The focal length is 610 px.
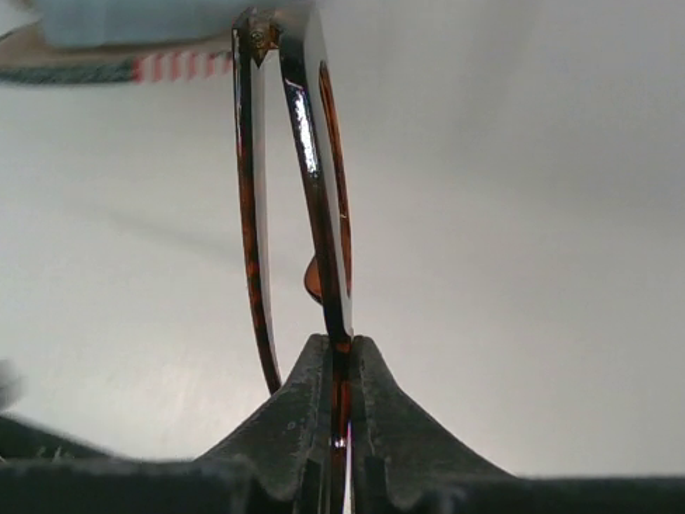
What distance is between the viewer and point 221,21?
0.302 meters

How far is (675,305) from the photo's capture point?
28.5cm

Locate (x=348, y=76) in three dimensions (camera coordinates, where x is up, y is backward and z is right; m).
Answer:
(0.090, -0.305, 0.003)

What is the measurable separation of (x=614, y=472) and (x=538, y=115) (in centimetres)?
18.0

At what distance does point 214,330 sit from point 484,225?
0.151m

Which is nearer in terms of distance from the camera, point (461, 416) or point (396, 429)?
point (396, 429)

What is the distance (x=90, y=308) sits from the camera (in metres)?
0.333

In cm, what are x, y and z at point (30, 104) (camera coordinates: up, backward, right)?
(8.3, -33.3, -17.1)

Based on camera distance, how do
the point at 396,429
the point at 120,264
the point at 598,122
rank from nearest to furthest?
1. the point at 396,429
2. the point at 598,122
3. the point at 120,264

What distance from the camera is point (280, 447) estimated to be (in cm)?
8.0

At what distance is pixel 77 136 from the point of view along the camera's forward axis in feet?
1.080

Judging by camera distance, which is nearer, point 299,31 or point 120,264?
point 299,31

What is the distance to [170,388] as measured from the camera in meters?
0.328

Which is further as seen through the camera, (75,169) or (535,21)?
(75,169)

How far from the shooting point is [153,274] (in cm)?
32.6

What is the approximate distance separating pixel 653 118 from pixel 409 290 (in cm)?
14.1

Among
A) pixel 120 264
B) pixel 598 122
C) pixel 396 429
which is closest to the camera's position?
pixel 396 429

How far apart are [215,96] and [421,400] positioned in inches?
7.48

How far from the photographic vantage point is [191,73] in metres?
0.268

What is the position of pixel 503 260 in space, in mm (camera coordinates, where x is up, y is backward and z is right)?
(-2, -297, 79)

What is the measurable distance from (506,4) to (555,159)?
7.8 cm

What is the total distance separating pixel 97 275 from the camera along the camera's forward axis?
33.1 cm
